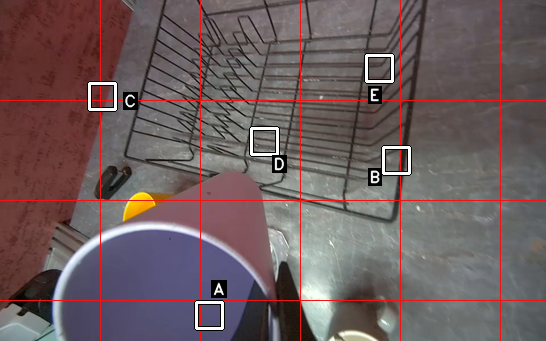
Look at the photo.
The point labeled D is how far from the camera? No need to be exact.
Roughly 0.39 m.

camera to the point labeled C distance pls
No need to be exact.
Approximately 0.65 m.

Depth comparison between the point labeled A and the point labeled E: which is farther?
The point labeled E is farther.

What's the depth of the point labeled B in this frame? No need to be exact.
Depth: 0.31 m.

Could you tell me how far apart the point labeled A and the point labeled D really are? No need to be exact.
They're about 0.31 m apart.

